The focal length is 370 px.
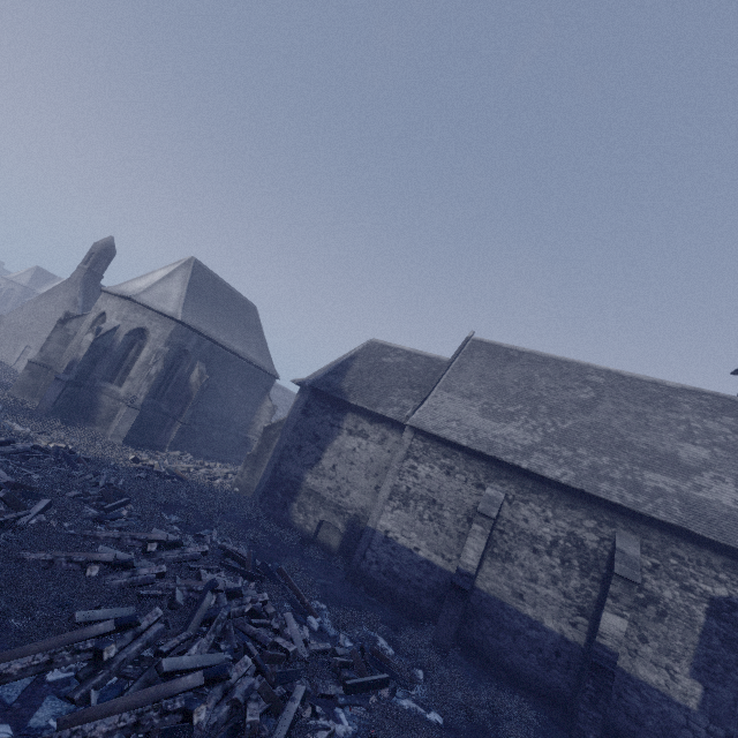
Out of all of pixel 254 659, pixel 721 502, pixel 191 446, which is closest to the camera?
pixel 254 659

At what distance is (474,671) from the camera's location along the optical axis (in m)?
12.2

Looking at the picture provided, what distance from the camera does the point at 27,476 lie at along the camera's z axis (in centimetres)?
1117

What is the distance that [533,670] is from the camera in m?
12.1

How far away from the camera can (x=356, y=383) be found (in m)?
19.7

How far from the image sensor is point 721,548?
451 inches

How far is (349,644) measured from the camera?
1035 centimetres

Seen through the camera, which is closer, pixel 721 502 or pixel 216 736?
pixel 216 736

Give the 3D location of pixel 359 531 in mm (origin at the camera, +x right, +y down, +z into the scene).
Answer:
(-440, 7279, 16578)

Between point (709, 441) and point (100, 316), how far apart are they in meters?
30.2

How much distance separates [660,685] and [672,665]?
0.68 metres

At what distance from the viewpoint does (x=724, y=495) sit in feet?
41.1

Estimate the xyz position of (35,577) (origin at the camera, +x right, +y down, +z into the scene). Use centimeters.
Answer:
(-642, 401, 710)

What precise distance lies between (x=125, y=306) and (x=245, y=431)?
12.4 meters

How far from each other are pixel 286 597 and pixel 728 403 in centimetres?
1877

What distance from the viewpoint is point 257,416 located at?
96.3ft

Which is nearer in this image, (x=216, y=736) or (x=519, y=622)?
(x=216, y=736)

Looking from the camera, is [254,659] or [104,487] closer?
[254,659]

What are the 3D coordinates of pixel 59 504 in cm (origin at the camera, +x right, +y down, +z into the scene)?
(-890, 390, 1061)

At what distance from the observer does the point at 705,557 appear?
11.5 m

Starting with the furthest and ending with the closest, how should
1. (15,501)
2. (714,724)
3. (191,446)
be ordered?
(191,446), (714,724), (15,501)

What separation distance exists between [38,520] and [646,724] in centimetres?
1750

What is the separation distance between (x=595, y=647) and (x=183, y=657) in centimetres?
1132
